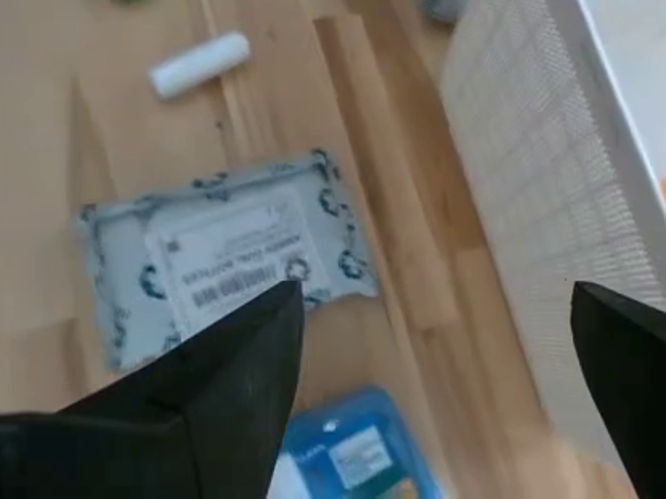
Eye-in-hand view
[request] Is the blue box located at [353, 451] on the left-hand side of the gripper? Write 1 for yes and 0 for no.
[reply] 1
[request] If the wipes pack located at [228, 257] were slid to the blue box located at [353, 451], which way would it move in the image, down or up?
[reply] down
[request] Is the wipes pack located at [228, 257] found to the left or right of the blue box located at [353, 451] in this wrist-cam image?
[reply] left
